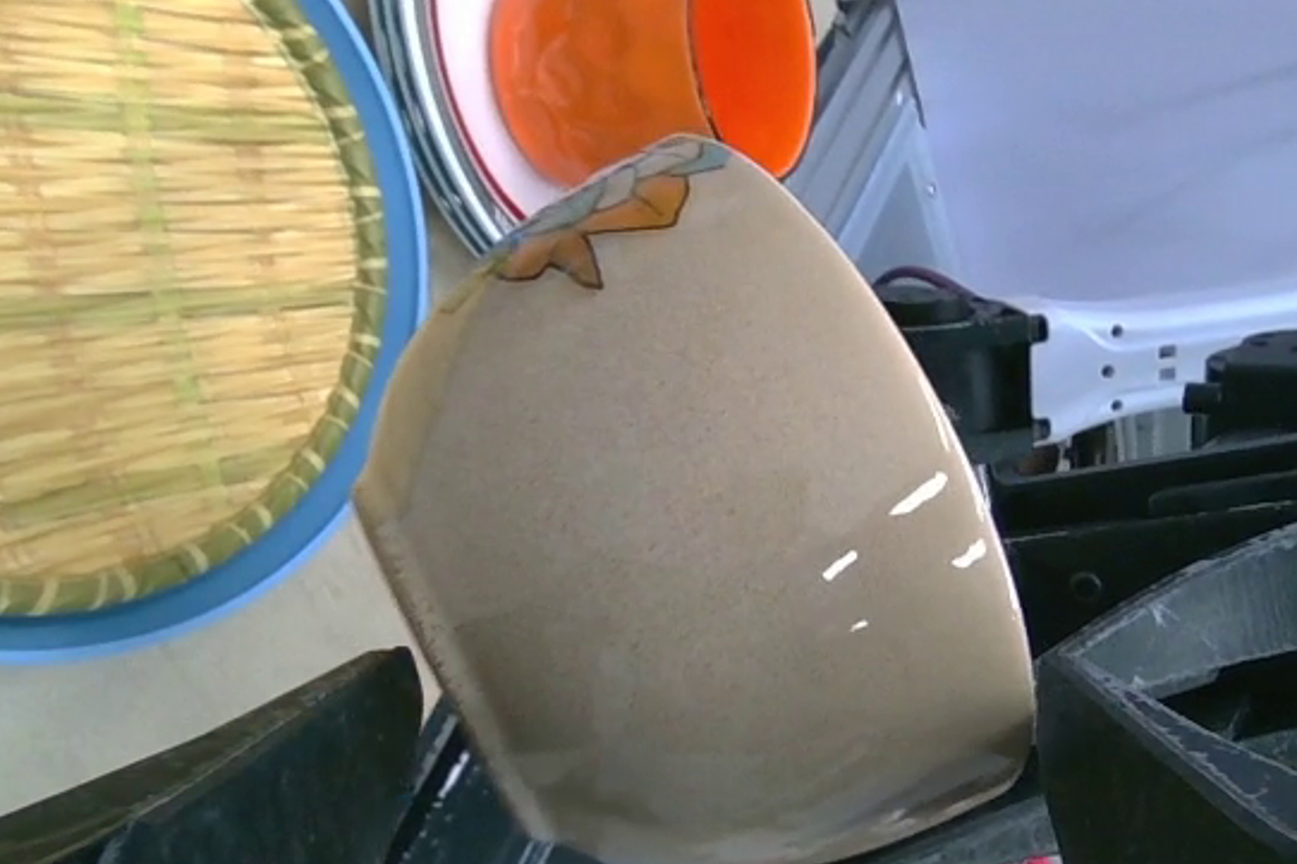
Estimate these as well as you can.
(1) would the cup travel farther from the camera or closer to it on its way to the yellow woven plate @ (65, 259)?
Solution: Farther.
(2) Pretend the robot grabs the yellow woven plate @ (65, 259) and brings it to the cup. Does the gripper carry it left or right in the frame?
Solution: Right.
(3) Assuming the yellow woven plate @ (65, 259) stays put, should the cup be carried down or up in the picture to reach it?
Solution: Up.
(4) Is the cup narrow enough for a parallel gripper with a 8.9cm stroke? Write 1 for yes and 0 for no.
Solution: 1
